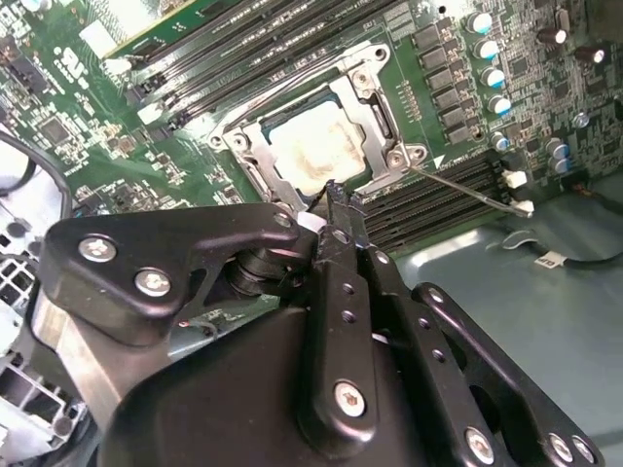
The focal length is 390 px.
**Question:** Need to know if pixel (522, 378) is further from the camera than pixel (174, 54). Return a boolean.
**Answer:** false

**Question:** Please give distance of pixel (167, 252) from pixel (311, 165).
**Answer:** Measured in 3D, the distance from pixel (167, 252) to pixel (311, 165) is 13.7 centimeters.

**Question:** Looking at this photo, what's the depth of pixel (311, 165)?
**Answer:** The camera is separated from pixel (311, 165) by 20.5 centimeters.

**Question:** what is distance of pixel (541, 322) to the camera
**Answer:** The distance between the lens and pixel (541, 322) is 17.5 centimeters.

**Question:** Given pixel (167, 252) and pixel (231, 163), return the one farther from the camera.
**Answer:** Of pixel (167, 252) and pixel (231, 163), the one sitting further away is pixel (231, 163).

